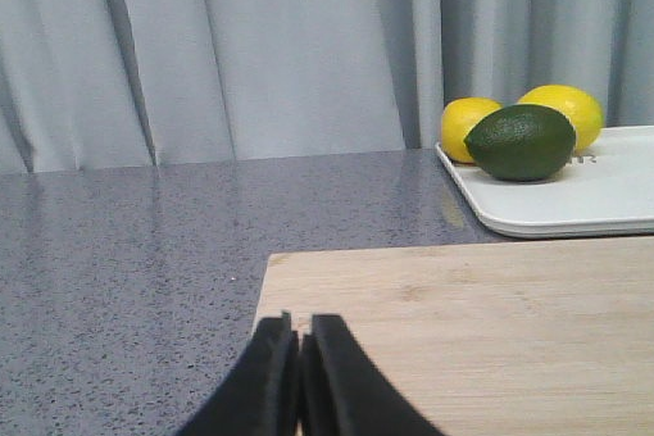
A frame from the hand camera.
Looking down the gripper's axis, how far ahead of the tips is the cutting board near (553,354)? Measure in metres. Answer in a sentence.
Ignoring sideways offset, the cutting board near (553,354) is ahead of the fingertips along the approach axis by 0.126 m.
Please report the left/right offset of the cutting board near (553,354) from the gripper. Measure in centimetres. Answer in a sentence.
Taken left-right from the claw, the cutting board near (553,354) is located 10.7 cm to the right.
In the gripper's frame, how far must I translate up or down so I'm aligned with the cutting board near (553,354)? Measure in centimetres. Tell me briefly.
Go 7.5 cm down.
